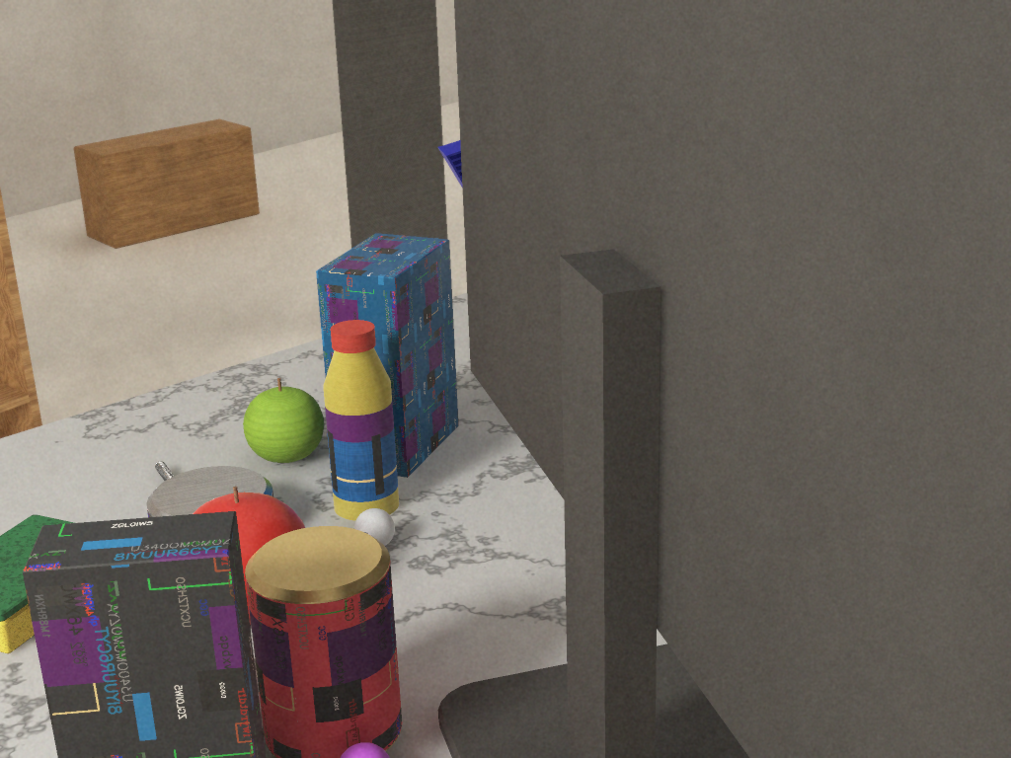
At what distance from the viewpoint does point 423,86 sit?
2.941 meters

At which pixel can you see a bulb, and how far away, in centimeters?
(376,524), 92.2 centimeters

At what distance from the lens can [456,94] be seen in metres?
5.289

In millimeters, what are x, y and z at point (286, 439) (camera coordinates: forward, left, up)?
(1034, 163, -45)

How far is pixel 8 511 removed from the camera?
3.296 ft

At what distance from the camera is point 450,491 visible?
3.322 feet

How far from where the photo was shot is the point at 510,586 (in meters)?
0.887

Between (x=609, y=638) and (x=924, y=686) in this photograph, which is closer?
(x=924, y=686)

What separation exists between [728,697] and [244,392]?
0.720 metres

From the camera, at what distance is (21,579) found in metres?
0.857

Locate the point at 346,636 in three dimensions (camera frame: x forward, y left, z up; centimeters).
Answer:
(68.9, 7.9, -12.8)

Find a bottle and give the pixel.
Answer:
[359, 423]

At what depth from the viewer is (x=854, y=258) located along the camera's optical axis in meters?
0.412

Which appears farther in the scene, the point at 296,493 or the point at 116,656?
the point at 296,493

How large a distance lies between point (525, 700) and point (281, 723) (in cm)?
13.4

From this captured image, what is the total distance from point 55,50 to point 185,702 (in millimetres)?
3696

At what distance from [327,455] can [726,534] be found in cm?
58.2

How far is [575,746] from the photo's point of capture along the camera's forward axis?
695 mm

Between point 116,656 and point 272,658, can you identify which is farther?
point 272,658
